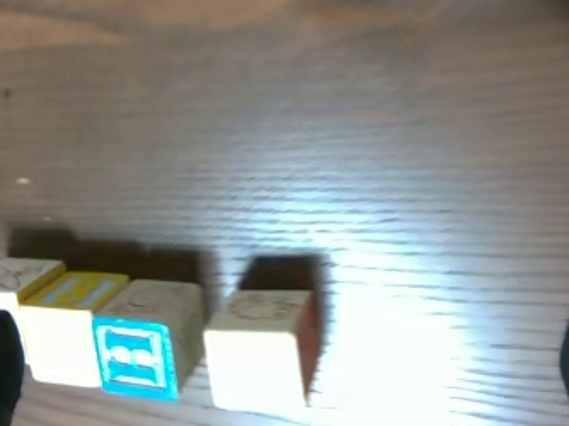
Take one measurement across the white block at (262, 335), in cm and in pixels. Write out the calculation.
Real size ≈ 4.0 cm
Endpoints: (262, 290), (262, 411)
Size in the image = 411 − 290 = 121 px
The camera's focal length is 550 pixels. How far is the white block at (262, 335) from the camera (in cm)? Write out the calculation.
Distance from the camera = focal length × real size / size in the image = 550 × 4.0 / 121 = 18.2 cm
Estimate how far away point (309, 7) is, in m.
0.179
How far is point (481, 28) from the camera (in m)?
0.167
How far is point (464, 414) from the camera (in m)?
0.196
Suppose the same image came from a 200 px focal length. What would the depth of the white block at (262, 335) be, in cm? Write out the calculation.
Distance from the camera = focal length × real size / size in the image = 200 × 4.0 / 121 = 6.6 cm
